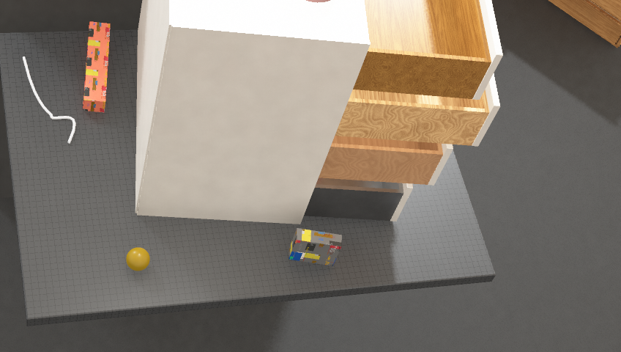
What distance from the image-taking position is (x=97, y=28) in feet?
8.112

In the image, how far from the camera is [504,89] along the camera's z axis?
3704 mm

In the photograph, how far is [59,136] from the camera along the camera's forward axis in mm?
2345

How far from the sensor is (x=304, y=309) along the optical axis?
311.3 centimetres

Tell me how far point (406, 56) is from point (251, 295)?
0.562 metres

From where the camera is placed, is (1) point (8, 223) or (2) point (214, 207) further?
(1) point (8, 223)

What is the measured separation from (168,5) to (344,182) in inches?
26.40

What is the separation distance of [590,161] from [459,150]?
414 millimetres

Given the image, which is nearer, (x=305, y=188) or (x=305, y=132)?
(x=305, y=132)

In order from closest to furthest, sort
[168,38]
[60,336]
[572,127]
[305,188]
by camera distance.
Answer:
[168,38] → [305,188] → [60,336] → [572,127]

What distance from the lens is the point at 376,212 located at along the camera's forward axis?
236.1 cm

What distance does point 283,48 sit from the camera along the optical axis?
6.274 feet

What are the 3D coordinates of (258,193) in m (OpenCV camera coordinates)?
(-0.096, 0.034, 2.251)

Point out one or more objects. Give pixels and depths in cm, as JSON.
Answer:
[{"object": "ball", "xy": [138, 259], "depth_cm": 218.2}]

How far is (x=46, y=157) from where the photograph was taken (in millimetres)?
2312

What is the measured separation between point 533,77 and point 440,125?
1.703 metres

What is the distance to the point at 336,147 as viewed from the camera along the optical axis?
2.169 m

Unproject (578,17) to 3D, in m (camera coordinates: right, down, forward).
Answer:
(0.872, -0.516, 3.924)
